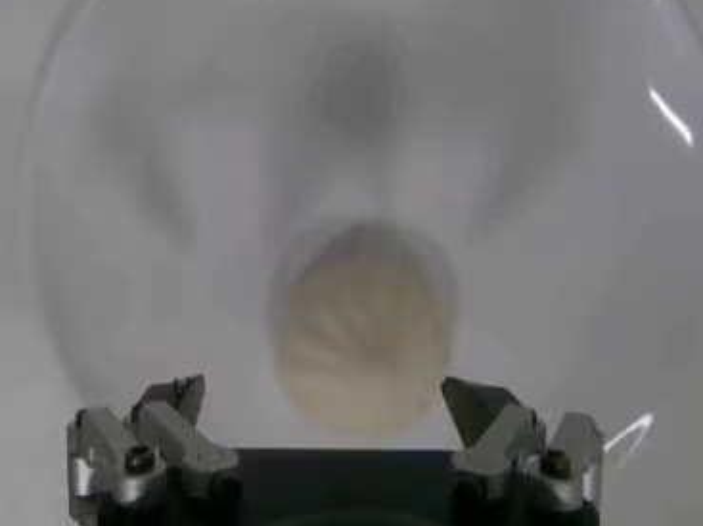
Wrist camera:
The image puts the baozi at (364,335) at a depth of thirty centimetres.
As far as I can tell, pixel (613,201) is thirty-two centimetres from the camera.
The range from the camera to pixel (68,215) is twenty-seven centimetres.
